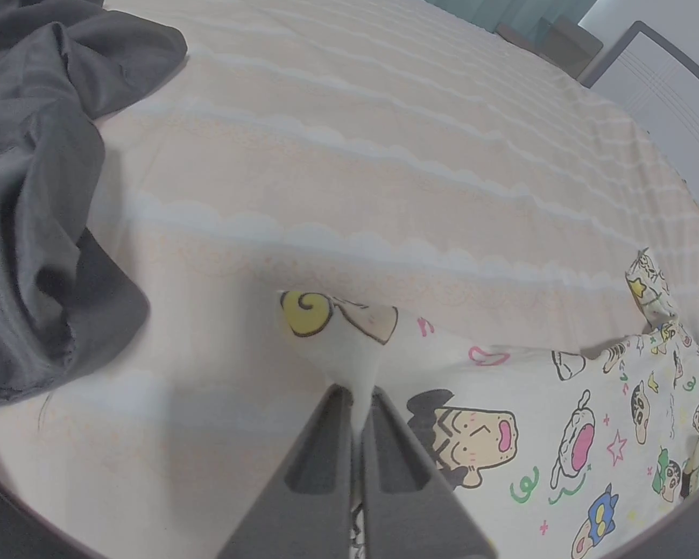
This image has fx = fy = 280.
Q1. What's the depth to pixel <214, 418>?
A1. 3.5 in

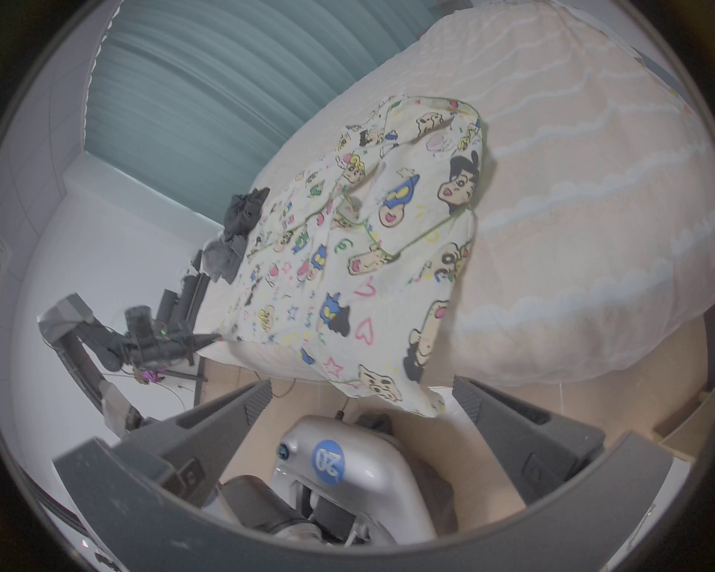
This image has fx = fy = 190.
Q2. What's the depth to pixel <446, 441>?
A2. 15.6 in

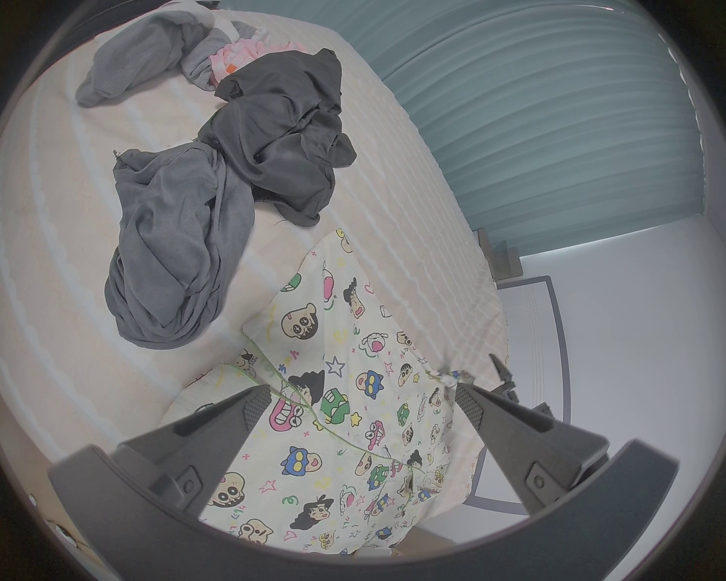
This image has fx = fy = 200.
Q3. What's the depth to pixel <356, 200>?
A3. 14.0 in

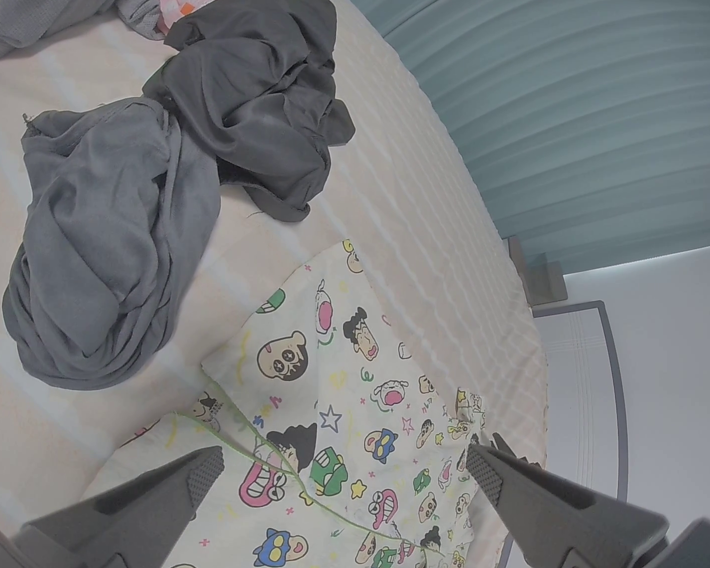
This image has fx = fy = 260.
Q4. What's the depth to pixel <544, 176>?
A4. 46.4 in

